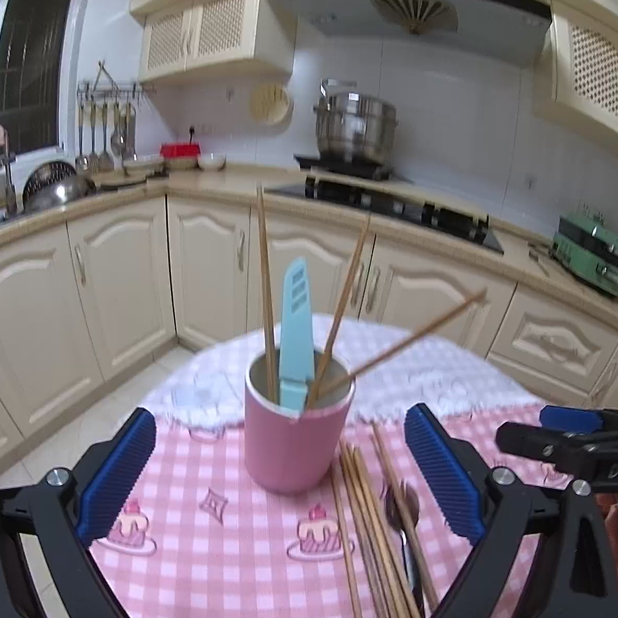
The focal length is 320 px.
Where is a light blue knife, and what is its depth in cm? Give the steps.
Location: (294, 332)
Endpoints: (280, 334), (313, 335)
Size in the image = √((313 - 280)² + (335 - 334)²) = 33 px
Real size ≈ 2.6 cm
Depth = focal length · real size / size in the image = 320 · 2.6 / 33 = 25.2 cm
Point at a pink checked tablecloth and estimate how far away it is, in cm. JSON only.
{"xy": [224, 560], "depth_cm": 19.5}
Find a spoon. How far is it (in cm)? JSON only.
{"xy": [413, 502], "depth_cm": 23.9}
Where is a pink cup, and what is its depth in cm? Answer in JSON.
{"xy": [296, 441], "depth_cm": 21.0}
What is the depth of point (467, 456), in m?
0.076
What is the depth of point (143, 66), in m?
1.185
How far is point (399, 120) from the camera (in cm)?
108.1
